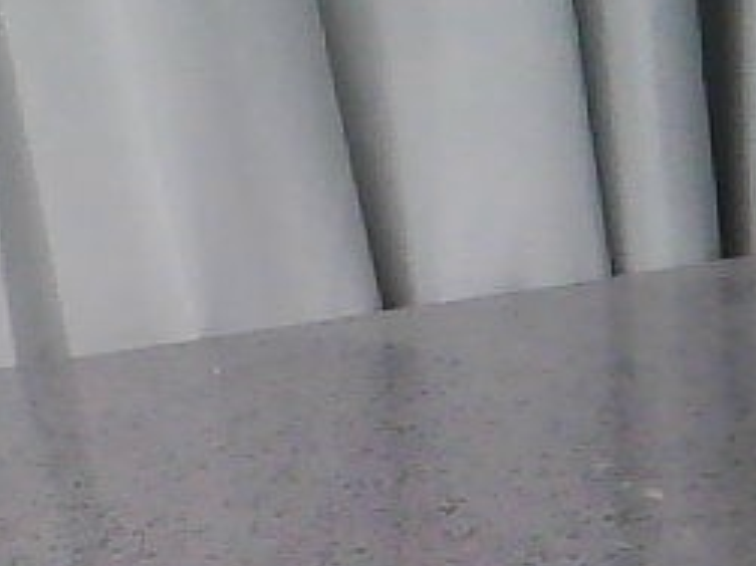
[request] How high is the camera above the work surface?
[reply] 0.178 m.
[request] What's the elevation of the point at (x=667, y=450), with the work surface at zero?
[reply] 0.000 m.
